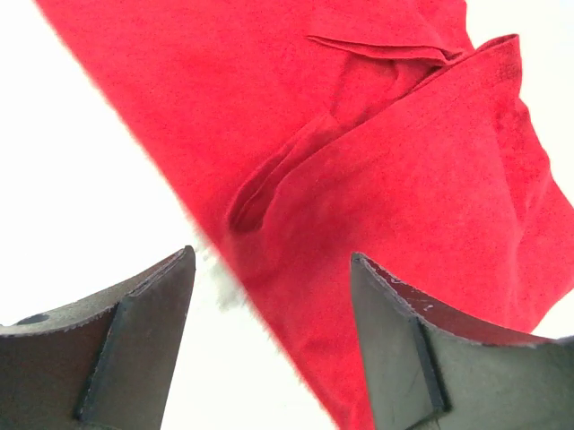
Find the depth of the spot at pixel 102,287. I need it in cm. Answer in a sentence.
The distance between the lens and the spot at pixel 102,287 is 20.7 cm.
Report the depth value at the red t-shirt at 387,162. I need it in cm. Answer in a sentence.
Looking through the camera, the red t-shirt at 387,162 is about 22.8 cm away.
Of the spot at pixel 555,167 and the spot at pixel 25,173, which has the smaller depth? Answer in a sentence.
Comparing the spot at pixel 555,167 and the spot at pixel 25,173, the smaller distance from the camera belongs to the spot at pixel 25,173.
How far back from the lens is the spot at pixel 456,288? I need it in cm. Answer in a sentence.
Relative to the camera, the spot at pixel 456,288 sits at a depth of 24.4 cm.
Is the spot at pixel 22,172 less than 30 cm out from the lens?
Yes.
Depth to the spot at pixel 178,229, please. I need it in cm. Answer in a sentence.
The image puts the spot at pixel 178,229 at a depth of 21.7 cm.
